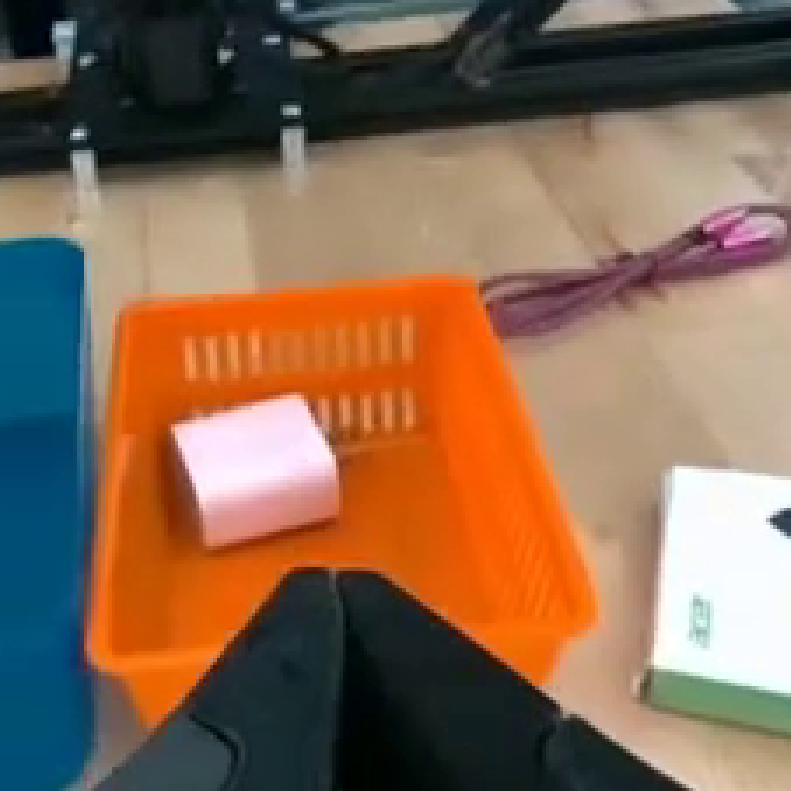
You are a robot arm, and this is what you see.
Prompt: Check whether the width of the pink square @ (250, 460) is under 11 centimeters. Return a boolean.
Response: True

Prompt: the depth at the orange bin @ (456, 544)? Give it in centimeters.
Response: 33.9 centimeters

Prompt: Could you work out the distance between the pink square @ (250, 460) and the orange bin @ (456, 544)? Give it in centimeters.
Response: 6.7 centimeters

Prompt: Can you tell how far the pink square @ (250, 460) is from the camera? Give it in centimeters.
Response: 34.1 centimeters

